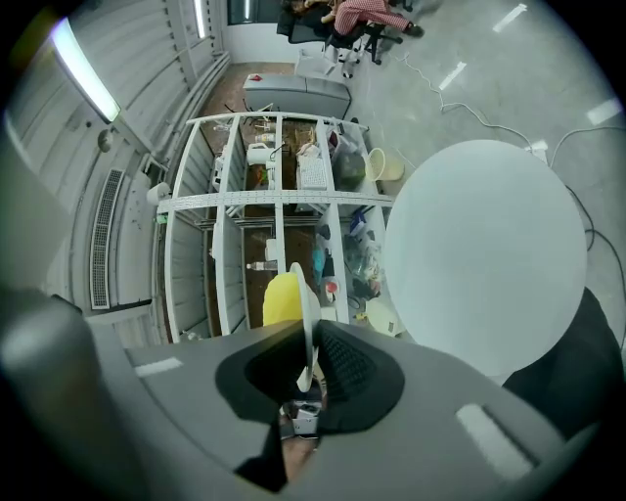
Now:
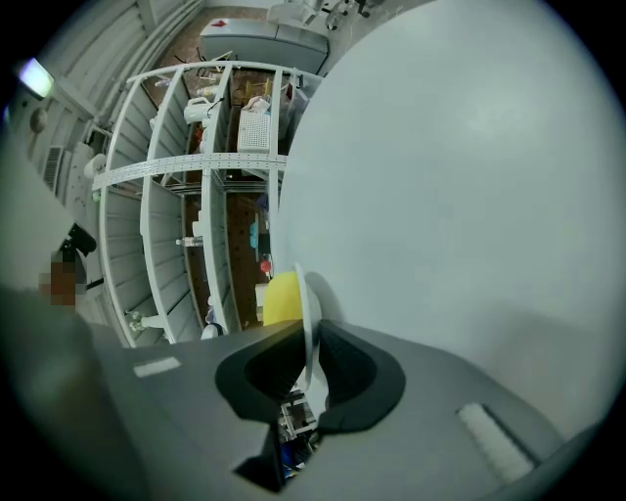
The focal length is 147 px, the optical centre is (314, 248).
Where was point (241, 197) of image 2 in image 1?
[294, 230]
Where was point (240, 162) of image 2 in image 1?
[306, 198]
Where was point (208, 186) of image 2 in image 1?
[281, 217]
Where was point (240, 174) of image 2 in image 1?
[293, 210]
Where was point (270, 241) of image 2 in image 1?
[333, 265]
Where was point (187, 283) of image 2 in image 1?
[244, 308]
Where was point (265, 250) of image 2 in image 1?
[328, 273]
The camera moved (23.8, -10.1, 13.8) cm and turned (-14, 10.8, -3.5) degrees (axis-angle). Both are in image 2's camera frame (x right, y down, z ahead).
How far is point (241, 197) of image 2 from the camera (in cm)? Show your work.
In image 1: (294, 230)
Lens distortion: too large to triangulate
Depth ≈ 136.7 cm
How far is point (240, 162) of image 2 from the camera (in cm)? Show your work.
In image 1: (306, 198)
Lens distortion: too large to triangulate
Depth ≈ 77.9 cm
